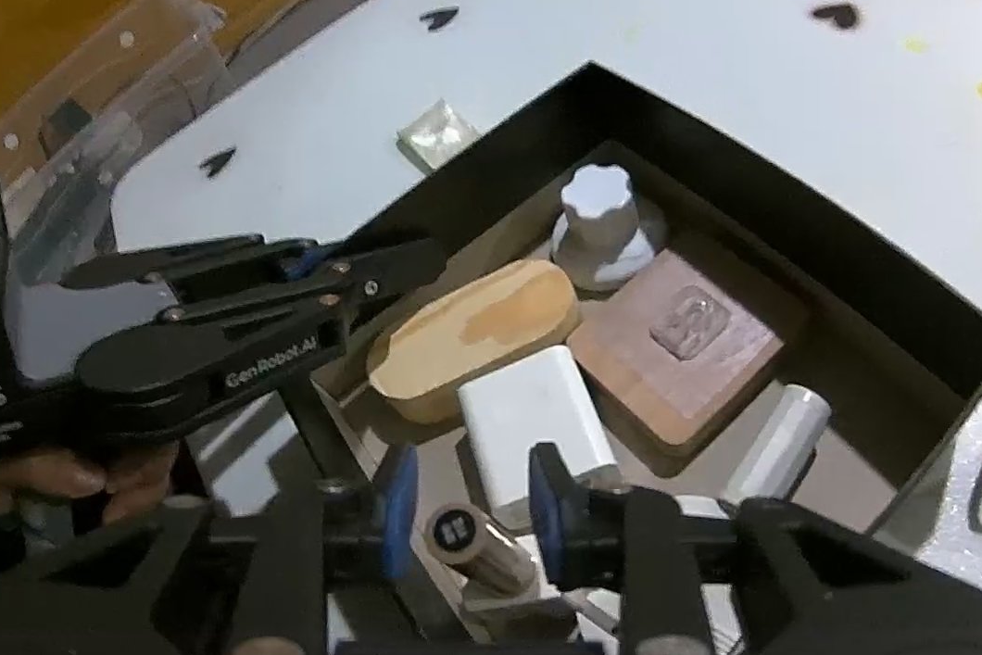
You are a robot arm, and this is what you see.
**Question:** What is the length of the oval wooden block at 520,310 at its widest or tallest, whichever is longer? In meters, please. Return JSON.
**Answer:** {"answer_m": 0.083}

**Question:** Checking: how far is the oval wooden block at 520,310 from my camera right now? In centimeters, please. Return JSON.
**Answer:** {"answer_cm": 25.8}

